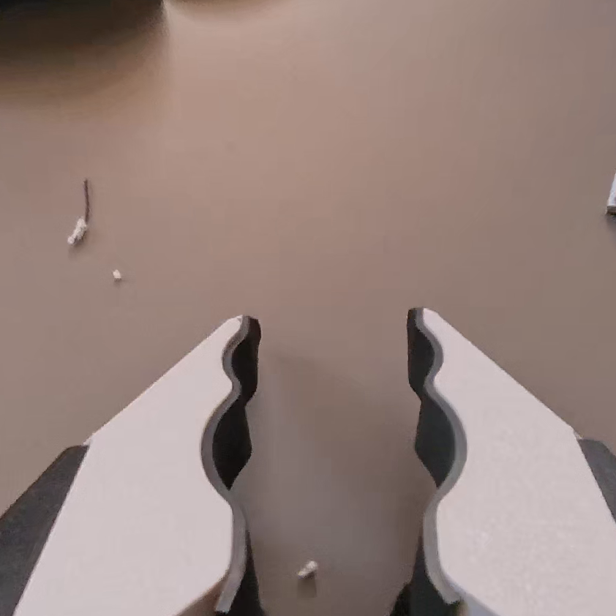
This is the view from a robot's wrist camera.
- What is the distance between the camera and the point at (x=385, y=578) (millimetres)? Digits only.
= 137
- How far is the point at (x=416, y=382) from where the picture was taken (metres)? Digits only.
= 0.129
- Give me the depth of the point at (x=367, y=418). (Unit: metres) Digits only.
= 0.154
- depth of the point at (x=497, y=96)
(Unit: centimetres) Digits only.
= 20.6
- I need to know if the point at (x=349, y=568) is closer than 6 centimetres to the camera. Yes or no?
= no
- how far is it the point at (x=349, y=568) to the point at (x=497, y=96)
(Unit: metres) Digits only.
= 0.159
